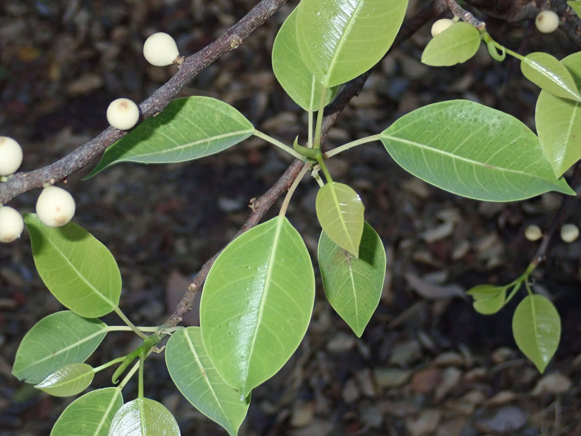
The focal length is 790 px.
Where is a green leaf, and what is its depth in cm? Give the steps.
Location: (472, 152)
Edge pixels: (388, 128), (573, 190)
Size in the image = sqrt((573 - 388)^2 + (190 - 128)^2) = 195 px
Physical size: about 6.7 cm
Distance = focal length * physical size / size in the image = 790 * 6.7 / 195 = 27.1 cm
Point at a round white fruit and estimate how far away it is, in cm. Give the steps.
Location: (55, 207)
Edge pixels: (53, 186), (57, 226)
Size in the image = sqrt((57 - 53)^2 + (226 - 186)^2) = 40 px
Physical size: about 1.3 cm
Distance = focal length * physical size / size in the image = 790 * 1.3 / 40 = 25.7 cm
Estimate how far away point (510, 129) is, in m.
0.27
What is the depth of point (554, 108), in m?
0.27
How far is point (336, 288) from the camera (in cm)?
30.3
